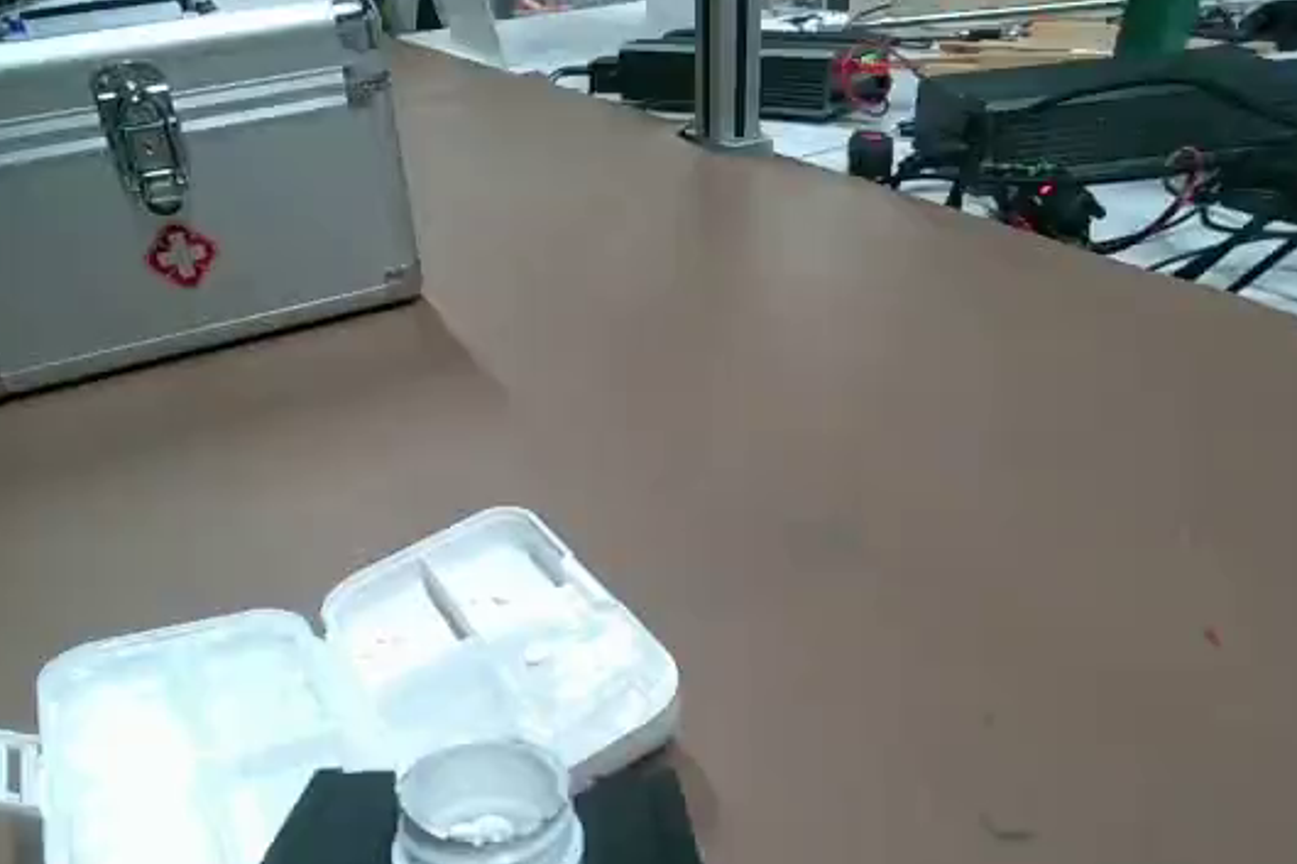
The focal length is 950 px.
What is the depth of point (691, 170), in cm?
74.0
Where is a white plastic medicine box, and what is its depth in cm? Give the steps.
Location: (187, 735)
Edges: (42, 819), (624, 610)
Size in pixels = √((624 - 42)² + (819 - 610)²) = 618 px
True size ≈ 15.1 cm
Distance from the camera = focal length · true size / size in pixels = 950 · 15.1 / 618 = 23.2 cm
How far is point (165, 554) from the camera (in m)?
0.355
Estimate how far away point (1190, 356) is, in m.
0.413
